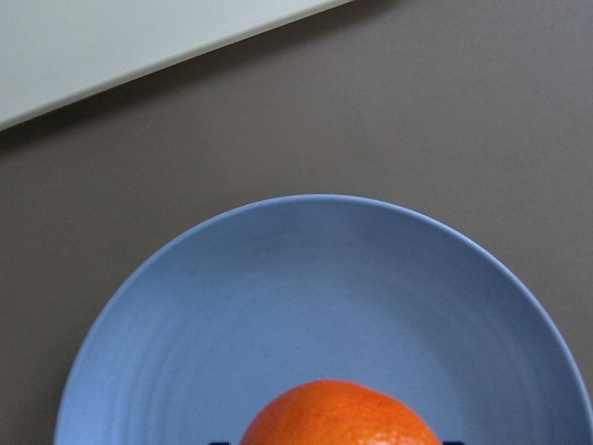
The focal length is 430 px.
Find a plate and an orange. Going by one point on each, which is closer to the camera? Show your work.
Plate: pixel (284, 292), depth ≈ 21.8 cm
Orange: pixel (321, 412), depth ≈ 13.8 cm
Depths: 13.8 < 21.8
Answer: orange
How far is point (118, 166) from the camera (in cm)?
22.8
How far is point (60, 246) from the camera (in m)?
0.225
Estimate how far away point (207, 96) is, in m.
0.229
